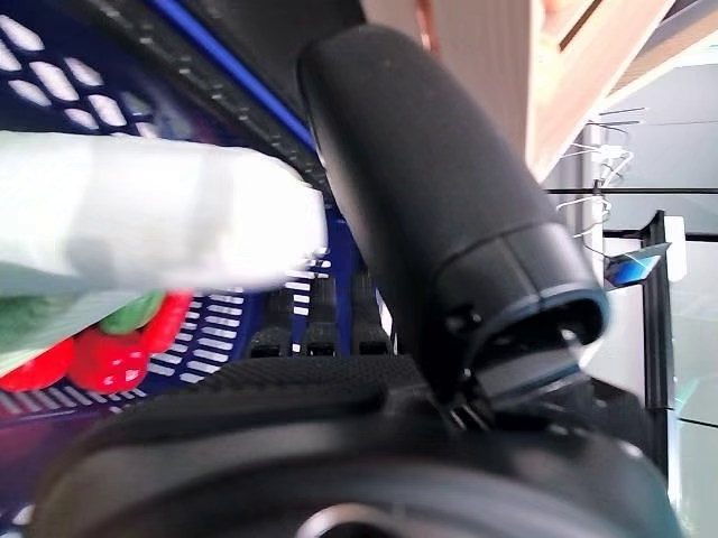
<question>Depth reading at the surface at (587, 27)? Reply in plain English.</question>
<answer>The surface at (587, 27) sits about 32.8 cm away.</answer>
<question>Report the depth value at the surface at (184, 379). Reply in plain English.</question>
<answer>That's 36.0 cm.</answer>
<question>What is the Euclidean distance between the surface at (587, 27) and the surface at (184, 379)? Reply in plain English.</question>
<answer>~53.6 cm</answer>
